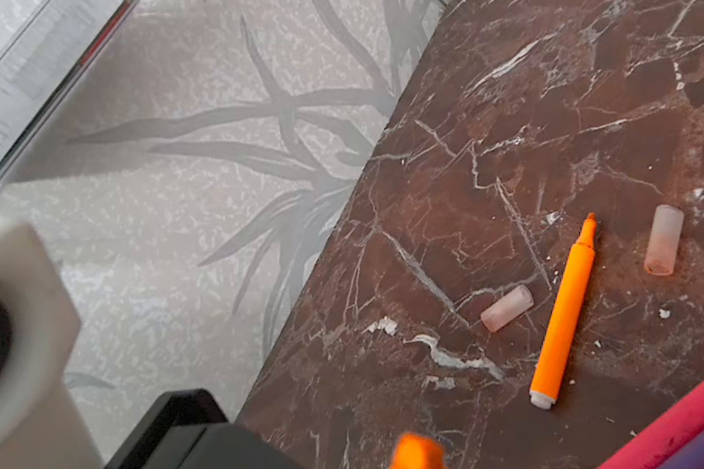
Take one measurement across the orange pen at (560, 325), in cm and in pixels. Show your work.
Actual size ≈ 12.2 cm
Edge pixels: (539, 407), (591, 213)
Size in pixels = sqrt((591 - 539)^2 + (407 - 213)^2) = 201 px
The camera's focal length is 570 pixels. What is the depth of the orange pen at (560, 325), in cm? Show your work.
Distance = focal length * actual size / size in pixels = 570 * 12.2 / 201 = 34.6 cm
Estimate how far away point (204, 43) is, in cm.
72.0
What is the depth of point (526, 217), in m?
0.446
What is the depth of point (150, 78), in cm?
68.8
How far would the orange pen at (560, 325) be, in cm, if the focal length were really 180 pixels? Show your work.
Distance = focal length * actual size / size in pixels = 180 * 12.2 / 201 = 10.9 cm
